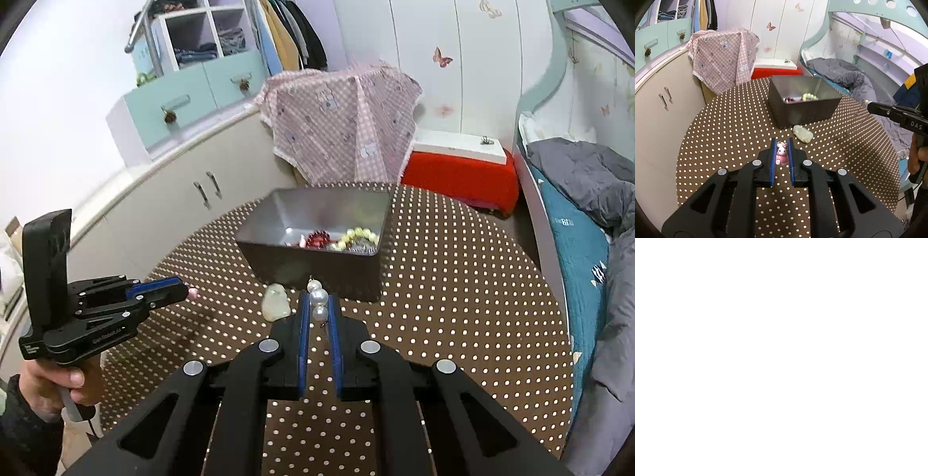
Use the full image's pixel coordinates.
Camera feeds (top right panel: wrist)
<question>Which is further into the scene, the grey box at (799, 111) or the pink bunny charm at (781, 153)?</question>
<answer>the grey box</answer>
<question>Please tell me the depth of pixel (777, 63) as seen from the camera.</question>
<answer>approx. 137.6 cm</answer>
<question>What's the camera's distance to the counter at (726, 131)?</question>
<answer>approx. 19.5 cm</answer>
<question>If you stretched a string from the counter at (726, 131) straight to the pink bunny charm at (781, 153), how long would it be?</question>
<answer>approx. 13.2 cm</answer>
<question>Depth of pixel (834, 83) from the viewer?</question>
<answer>approx. 111.7 cm</answer>
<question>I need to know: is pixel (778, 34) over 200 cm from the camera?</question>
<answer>nope</answer>
